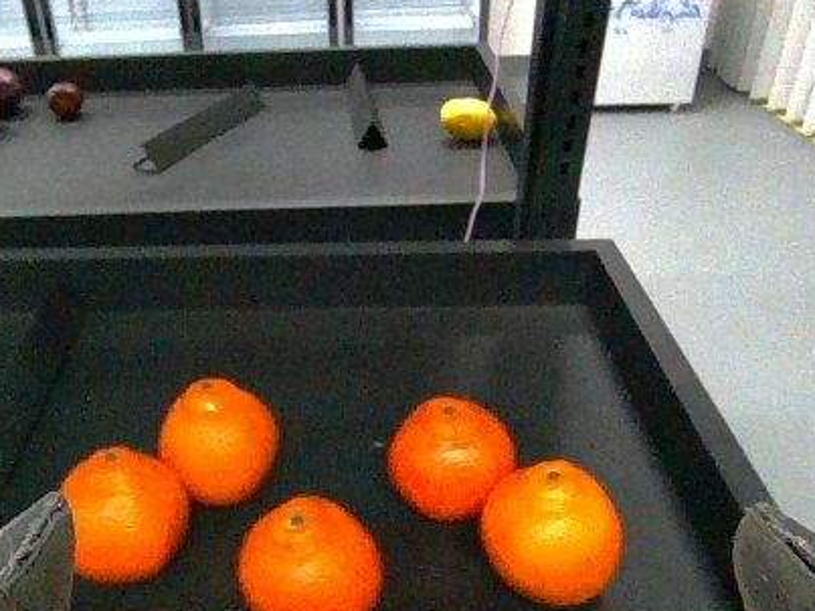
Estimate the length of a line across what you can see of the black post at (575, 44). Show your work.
Real size ≈ 6.7 cm
Opposite edges: (535, 38), (601, 49)
Size in the image = √((601 − 535)² + (49 − 38)²) = 67 px
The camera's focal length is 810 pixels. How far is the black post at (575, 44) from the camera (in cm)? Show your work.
Distance = focal length × real size / size in the image = 810 × 6.7 / 67 = 81.0 cm
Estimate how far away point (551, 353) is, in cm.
83.5
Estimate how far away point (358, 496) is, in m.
0.674
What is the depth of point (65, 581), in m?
0.096
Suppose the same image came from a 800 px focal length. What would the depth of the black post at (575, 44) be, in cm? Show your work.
Distance = focal length × real size / size in the image = 800 × 6.7 / 67 = 80.0 cm
